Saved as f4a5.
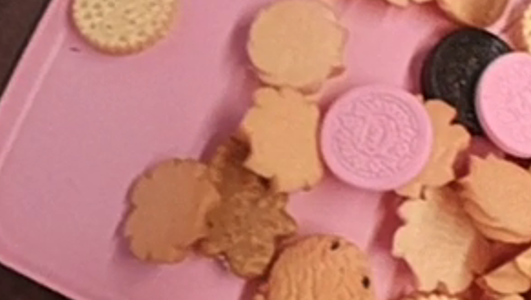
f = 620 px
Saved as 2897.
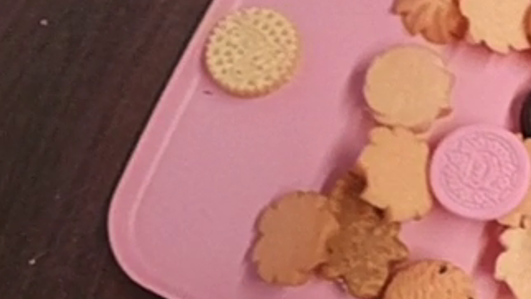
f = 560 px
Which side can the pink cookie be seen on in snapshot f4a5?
right
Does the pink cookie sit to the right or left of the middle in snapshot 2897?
right
